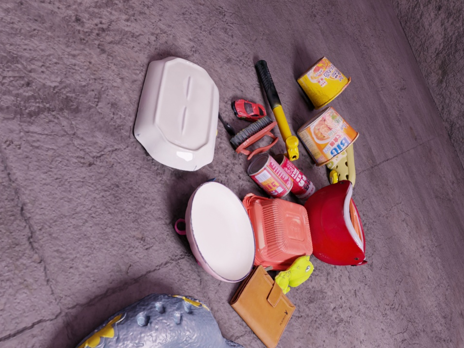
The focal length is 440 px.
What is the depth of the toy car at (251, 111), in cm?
107.8
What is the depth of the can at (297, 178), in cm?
109.7
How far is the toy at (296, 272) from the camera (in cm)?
94.2
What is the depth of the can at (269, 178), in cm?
101.5
